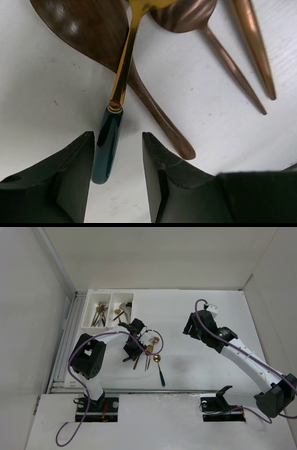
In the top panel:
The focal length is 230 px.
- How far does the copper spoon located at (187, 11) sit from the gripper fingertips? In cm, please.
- 8.5 cm.
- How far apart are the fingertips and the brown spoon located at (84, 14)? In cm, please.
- 7.9 cm.
